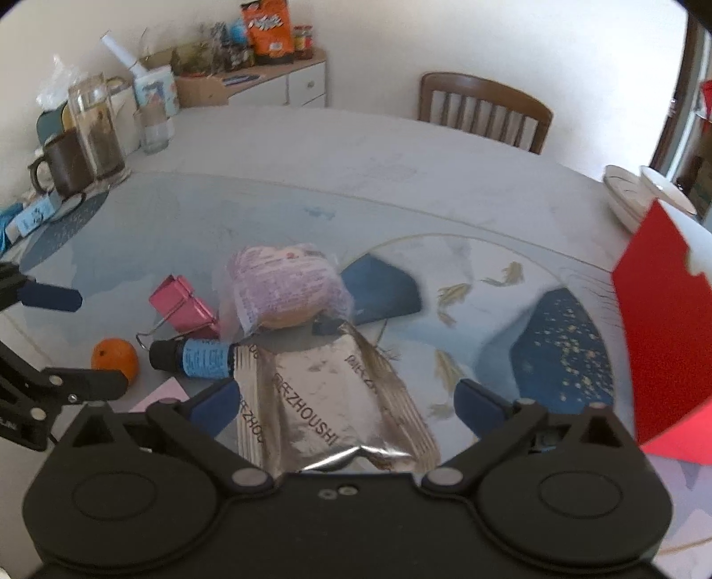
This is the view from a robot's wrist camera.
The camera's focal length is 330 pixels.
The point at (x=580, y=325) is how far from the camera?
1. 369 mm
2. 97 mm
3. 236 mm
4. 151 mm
3
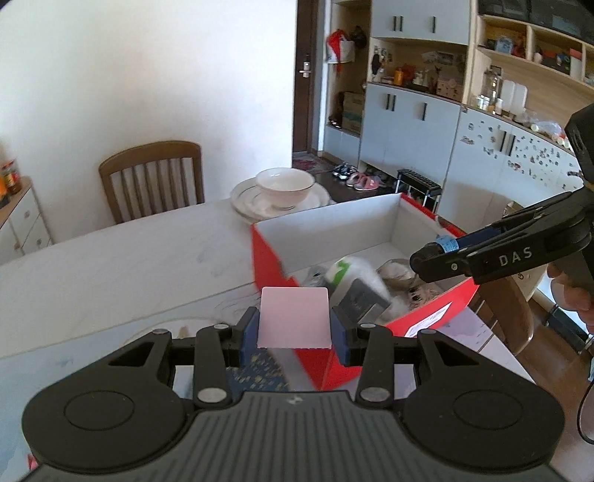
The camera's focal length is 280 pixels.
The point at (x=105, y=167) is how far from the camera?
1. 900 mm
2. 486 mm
1
